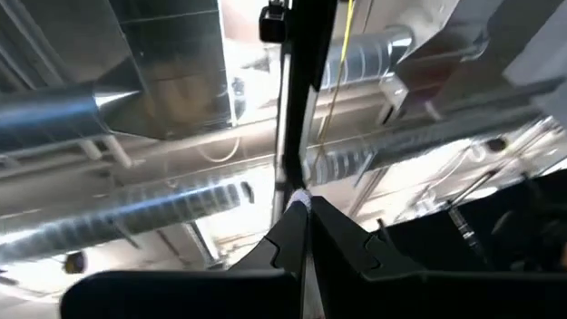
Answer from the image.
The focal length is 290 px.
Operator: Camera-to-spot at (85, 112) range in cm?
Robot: 179.7 cm
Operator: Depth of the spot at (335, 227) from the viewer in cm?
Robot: 8.0 cm
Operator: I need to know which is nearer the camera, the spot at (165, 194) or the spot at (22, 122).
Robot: the spot at (22, 122)
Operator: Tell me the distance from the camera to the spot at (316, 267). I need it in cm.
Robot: 9.4 cm
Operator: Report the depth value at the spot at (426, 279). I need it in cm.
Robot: 3.6 cm
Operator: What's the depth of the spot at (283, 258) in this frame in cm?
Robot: 6.2 cm
